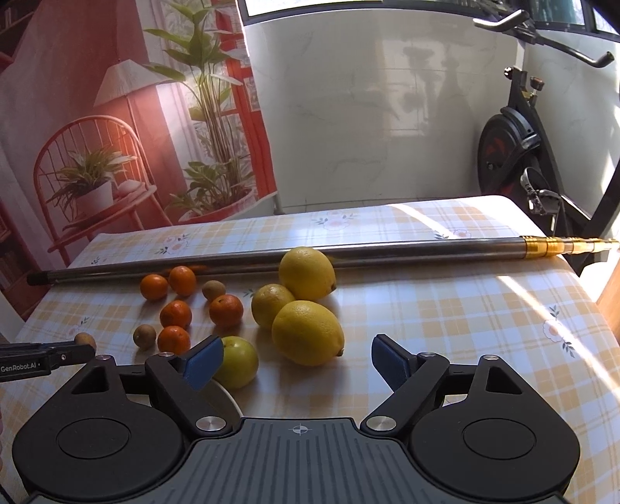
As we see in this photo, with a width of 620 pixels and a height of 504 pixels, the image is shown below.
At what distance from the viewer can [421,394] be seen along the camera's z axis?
67 mm

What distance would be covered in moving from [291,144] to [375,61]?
576 mm

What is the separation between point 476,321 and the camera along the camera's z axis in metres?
0.250

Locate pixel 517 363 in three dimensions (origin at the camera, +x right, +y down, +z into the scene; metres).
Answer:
(0.206, 0.086, 0.202)

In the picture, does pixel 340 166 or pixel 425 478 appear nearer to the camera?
pixel 425 478

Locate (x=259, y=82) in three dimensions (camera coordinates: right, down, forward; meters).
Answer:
(-0.170, -0.860, 1.108)

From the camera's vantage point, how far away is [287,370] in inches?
10.13

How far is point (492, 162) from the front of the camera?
95.5 centimetres

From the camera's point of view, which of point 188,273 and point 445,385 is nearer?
point 445,385

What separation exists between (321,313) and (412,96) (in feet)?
4.254

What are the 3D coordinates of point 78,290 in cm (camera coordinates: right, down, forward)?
(-40.7, 3.6, 42.6)

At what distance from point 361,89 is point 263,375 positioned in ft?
4.228

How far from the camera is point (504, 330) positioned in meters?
0.233

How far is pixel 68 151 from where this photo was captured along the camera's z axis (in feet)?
2.141

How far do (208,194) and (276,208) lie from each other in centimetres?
36.7

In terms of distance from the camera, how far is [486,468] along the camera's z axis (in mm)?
37

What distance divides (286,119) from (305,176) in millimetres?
307

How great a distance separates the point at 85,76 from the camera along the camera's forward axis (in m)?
0.569

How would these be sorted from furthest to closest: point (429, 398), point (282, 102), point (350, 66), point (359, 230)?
point (282, 102) → point (350, 66) → point (359, 230) → point (429, 398)

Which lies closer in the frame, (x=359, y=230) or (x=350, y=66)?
(x=359, y=230)

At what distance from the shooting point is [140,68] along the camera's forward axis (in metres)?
0.677

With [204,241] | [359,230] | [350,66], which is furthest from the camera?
[350,66]

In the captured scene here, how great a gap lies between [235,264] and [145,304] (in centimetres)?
14.5
